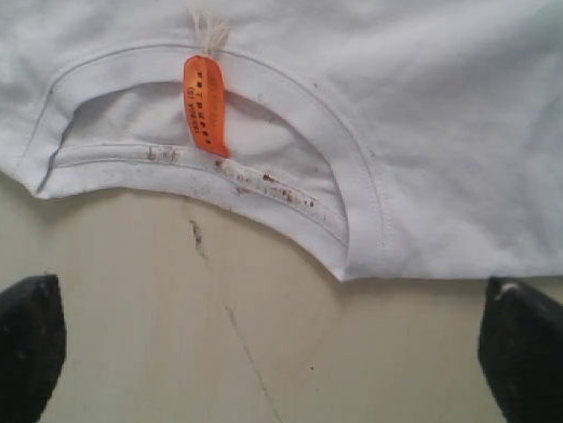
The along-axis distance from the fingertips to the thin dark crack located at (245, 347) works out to 0.134 m.
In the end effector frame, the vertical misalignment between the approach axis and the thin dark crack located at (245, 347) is 0.116 m down.
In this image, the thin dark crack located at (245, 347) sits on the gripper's left.
